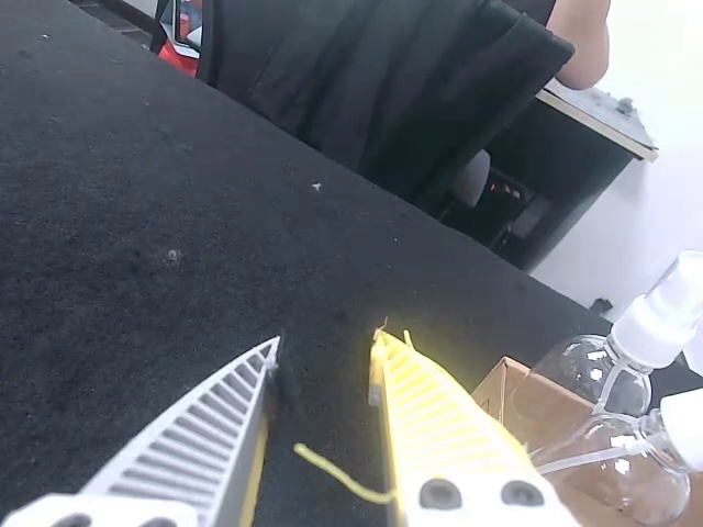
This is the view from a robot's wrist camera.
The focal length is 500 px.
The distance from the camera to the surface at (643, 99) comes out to 50 inches.
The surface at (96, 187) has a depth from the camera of 11 inches.
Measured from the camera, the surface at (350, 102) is 20 inches away.
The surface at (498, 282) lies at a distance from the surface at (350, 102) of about 10 inches.
